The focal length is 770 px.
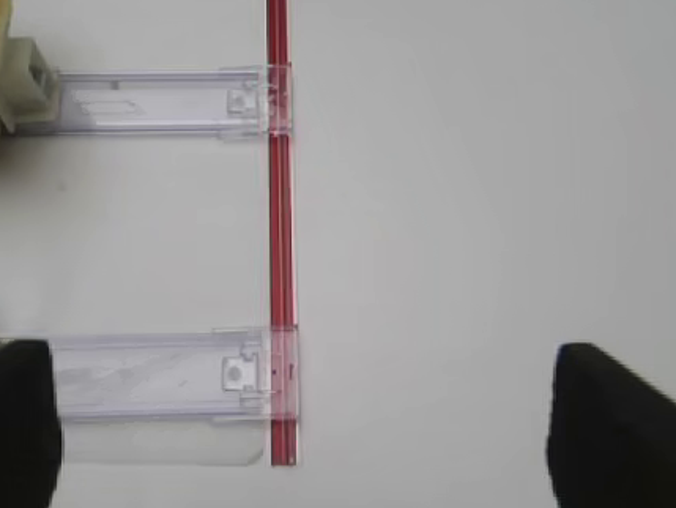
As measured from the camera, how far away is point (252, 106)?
375 millimetres

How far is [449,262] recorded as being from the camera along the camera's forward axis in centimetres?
35.3

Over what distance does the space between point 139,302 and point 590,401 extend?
0.851ft

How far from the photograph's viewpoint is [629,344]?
0.345 metres

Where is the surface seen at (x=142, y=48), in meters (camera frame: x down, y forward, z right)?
(-0.105, 0.384, -0.100)

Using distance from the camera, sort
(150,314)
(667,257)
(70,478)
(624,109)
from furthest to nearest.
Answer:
1. (624,109)
2. (667,257)
3. (150,314)
4. (70,478)

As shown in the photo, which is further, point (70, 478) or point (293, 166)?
point (293, 166)

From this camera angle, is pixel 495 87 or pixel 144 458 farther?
pixel 495 87

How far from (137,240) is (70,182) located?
0.045 metres

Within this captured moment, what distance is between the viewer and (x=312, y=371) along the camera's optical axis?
1.088 feet

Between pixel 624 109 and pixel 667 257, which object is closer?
pixel 667 257

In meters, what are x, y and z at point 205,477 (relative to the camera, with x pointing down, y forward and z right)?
(0.088, 0.314, -0.053)

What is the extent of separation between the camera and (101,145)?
1.188ft

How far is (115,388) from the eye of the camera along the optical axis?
32.3cm

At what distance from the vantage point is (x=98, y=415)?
319mm

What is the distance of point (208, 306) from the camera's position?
33.8 cm

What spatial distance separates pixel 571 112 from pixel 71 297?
10.01 inches

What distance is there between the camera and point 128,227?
349 mm

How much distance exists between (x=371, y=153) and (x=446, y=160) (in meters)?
0.037

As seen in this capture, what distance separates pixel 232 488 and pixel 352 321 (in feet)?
0.275

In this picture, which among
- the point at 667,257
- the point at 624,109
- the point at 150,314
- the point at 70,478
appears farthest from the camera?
the point at 624,109

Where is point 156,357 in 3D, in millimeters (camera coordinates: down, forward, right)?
(44, 329, -77)

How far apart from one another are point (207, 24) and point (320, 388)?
19.6cm
